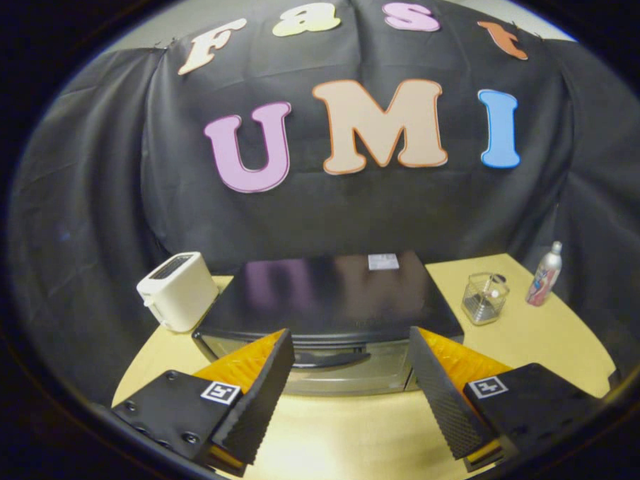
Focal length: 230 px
Q: For this photo, is the white pop-up toaster seen at column 177, row 290 or the black toaster oven seen at column 333, row 295 closer to the camera?
A: The black toaster oven
Q: How far does the black toaster oven seen at column 333, row 295 sit from the dark handle seen at column 329, row 360? (Unit: mm) A rough figure will do.
A: 100 mm
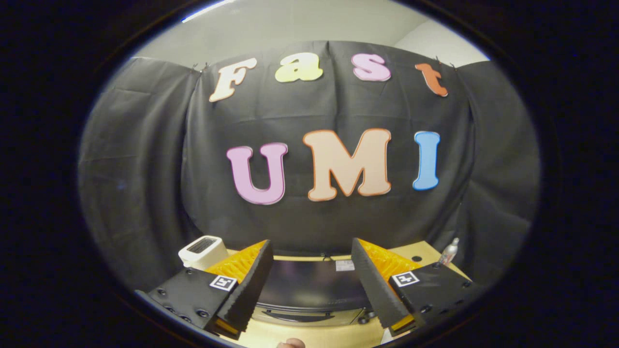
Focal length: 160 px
Q: For this photo, is the white toaster seen at column 202, row 251 or the point at column 333, row 242 closer to the camera?
A: The white toaster seen at column 202, row 251
Q: How far does the desk seen at column 421, row 251 sit from the point at column 246, row 153? (Unit: mm) A rough figure will do.
A: 1010 mm
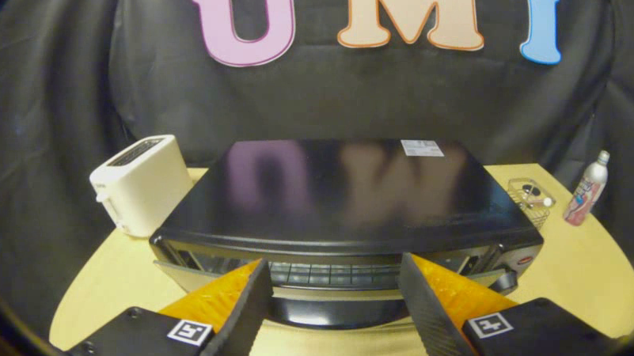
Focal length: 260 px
Q: For this photo, is the point at column 404, row 100 or the toaster oven seen at column 339, row 196 closer to the camera?
A: The toaster oven seen at column 339, row 196
Q: How far does the white slot toaster seen at column 138, row 184 sit from the toaster oven seen at column 339, row 196? (Unit: mm) A rough figure will do.
A: 390 mm
